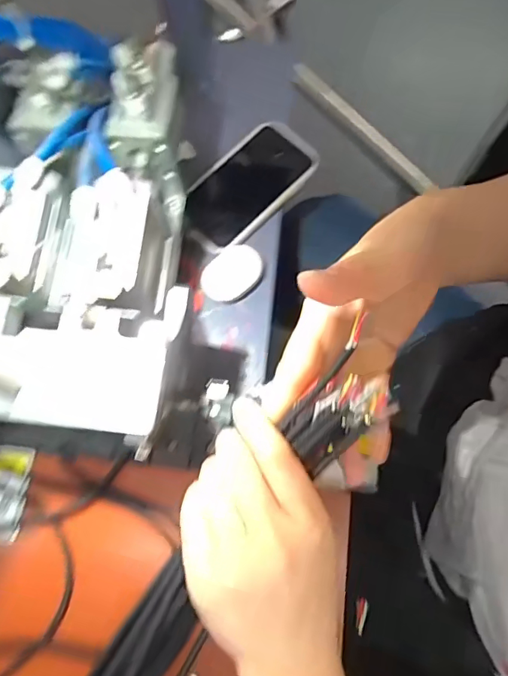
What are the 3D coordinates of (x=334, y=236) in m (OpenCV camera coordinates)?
(0.104, -0.132, 0.617)

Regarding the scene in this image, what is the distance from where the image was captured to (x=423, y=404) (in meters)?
0.412

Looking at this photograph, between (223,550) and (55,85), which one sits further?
(55,85)

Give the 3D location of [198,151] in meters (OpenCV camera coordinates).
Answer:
(-0.060, -0.204, 0.520)

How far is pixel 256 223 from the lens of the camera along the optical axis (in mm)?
479

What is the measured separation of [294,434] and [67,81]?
1.002ft

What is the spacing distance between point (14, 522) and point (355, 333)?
0.247 m

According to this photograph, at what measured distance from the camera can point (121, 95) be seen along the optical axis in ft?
1.089

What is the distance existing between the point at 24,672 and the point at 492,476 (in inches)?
11.50

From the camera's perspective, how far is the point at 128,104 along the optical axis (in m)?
0.331

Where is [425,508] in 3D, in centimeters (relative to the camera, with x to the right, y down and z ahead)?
(14.5, 14.5, 39.3)

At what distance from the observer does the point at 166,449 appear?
1.005ft

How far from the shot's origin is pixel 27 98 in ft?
1.108

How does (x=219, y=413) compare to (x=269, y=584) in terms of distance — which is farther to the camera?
(x=219, y=413)

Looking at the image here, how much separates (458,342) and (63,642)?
0.379m

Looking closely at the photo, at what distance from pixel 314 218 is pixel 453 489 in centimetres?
39.3

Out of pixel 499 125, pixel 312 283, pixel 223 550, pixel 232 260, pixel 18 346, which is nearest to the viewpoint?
pixel 312 283

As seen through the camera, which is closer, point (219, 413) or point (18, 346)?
point (18, 346)

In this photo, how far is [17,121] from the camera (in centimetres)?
34.0

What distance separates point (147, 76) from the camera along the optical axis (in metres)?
0.347

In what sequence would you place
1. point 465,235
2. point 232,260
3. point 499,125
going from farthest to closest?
1. point 499,125
2. point 232,260
3. point 465,235

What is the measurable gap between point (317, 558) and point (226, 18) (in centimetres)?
117.2

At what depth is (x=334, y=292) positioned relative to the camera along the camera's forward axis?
7.44 inches
